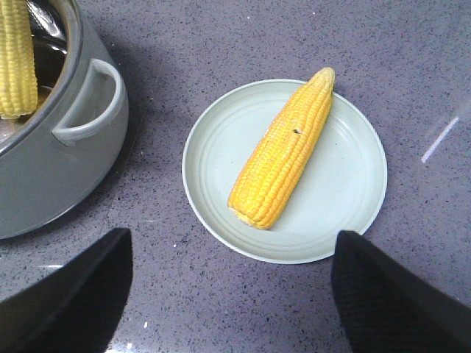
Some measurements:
1. From the wrist camera, does the white plate located at (337, 195) show up left or right of the gripper?
right
2. Is the pot located at (64, 150) less than 40 cm from where the fingers end? (yes/no)
yes
3. find the forward offset of the white plate located at (337, 195) from the fingertips along the gripper's pointing direction
Use cm.
22.0 cm
